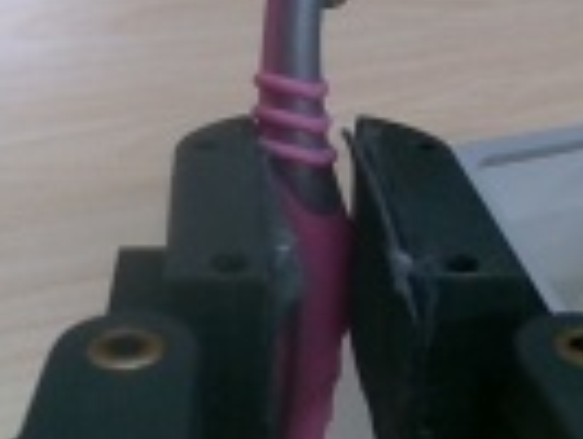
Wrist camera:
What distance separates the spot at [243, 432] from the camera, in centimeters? Approx. 8.1 cm.
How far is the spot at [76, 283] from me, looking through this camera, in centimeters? Approx. 31.7 cm.
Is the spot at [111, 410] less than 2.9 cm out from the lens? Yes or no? No.
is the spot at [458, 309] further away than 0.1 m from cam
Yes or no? No.
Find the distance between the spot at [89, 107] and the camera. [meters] Approx. 0.366 m.
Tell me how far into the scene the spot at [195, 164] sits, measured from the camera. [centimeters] Approx. 9.2 cm.
